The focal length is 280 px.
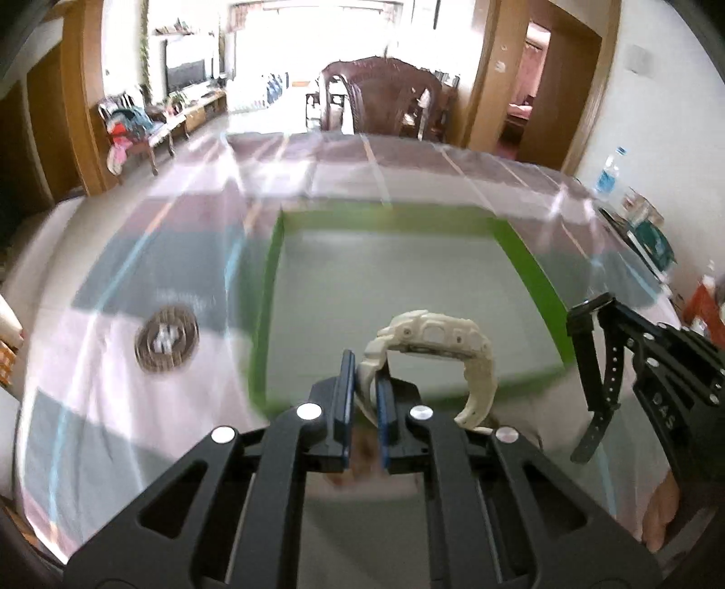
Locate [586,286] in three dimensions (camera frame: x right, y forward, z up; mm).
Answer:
(380, 361, 1)

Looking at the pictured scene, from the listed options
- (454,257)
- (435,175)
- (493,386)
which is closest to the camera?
(493,386)

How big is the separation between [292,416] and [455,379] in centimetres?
17.5

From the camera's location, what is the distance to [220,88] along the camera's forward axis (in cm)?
343.4

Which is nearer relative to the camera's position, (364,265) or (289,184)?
(364,265)

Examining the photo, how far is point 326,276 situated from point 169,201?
355 millimetres

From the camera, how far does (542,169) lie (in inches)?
29.26

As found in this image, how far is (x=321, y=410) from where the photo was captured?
75 mm

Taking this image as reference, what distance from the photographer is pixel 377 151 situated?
1.975 ft

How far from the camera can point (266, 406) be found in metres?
0.15

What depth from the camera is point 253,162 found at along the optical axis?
1.686ft

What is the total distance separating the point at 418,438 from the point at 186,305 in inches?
11.48

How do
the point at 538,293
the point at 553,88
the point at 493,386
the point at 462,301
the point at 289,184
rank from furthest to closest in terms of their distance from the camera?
the point at 553,88 > the point at 289,184 > the point at 462,301 > the point at 538,293 > the point at 493,386

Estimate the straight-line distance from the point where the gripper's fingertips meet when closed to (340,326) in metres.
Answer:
0.14

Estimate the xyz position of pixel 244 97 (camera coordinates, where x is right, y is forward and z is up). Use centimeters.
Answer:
(-198.3, 355.5, 317.3)

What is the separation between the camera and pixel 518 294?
30.1cm

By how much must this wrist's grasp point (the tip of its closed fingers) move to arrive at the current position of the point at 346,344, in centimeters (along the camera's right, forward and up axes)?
(-1.5, 12.9, -1.9)

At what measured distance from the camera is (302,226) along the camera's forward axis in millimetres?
297

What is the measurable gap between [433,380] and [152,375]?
26.4cm

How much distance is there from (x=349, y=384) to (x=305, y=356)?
16.5 cm

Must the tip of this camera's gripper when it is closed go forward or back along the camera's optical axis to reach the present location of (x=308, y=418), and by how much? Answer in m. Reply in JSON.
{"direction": "back", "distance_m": 0.059}

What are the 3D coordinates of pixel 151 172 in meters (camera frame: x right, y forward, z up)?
(-2.203, 2.098, 1.189)

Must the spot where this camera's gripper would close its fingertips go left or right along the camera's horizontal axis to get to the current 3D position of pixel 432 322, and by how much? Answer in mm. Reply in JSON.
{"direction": "right", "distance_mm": 27}

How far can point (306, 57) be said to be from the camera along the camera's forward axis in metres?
3.79

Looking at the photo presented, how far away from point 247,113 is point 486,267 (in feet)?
15.43

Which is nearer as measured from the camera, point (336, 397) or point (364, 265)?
point (336, 397)
